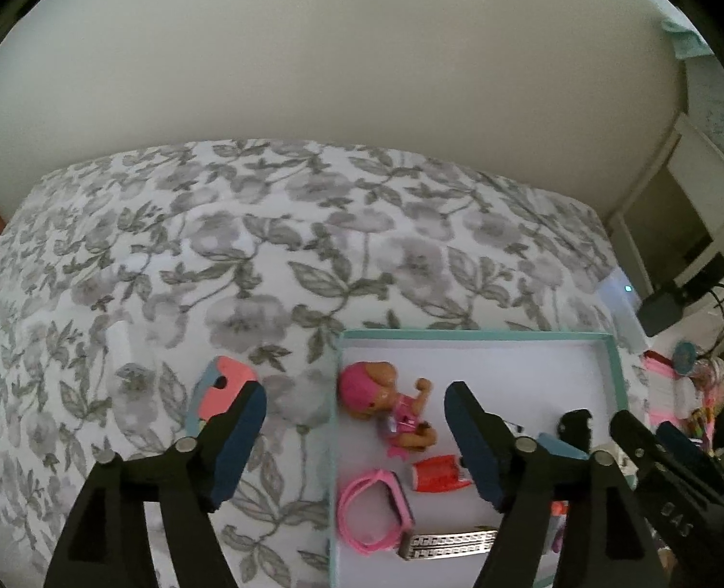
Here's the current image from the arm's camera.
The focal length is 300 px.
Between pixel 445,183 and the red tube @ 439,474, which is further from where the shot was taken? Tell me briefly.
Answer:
Between the red tube @ 439,474 and pixel 445,183, the object deeper in the scene is pixel 445,183.
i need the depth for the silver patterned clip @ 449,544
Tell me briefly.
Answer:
Measured from the camera, the silver patterned clip @ 449,544 is 14.0 centimeters away.
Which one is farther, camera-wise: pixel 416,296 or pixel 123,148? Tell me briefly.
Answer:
Of pixel 416,296 and pixel 123,148, the camera is farther from pixel 123,148.
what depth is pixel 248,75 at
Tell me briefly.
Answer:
Relative to the camera, pixel 248,75 sits at a depth of 32.5 centimeters.
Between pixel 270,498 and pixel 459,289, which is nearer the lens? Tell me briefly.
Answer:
Checking pixel 459,289 against pixel 270,498, the one with less depth is pixel 270,498.
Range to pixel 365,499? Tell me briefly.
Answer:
From where the picture was taken, pixel 365,499 is about 17.7 centimeters away.
